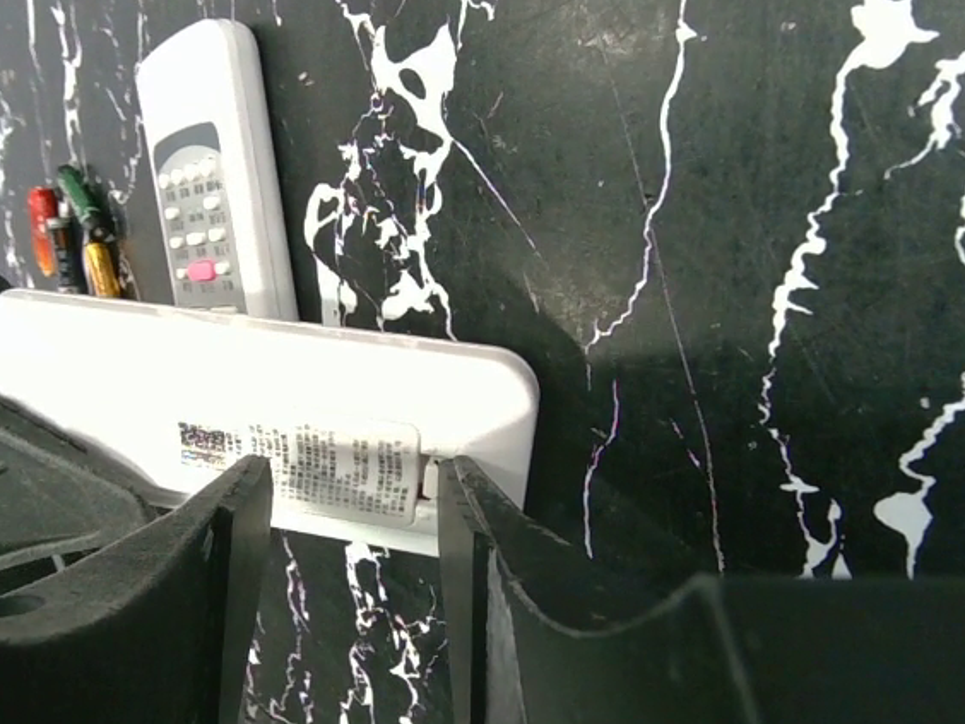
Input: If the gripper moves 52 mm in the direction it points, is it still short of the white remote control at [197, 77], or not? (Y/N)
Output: Y
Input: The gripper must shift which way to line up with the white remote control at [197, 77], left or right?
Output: left
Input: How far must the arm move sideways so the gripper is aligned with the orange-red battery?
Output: left 158 mm
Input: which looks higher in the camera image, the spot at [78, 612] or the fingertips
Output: the fingertips
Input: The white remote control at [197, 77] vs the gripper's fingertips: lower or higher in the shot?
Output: higher
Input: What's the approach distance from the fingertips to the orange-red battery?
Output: roughly 222 mm
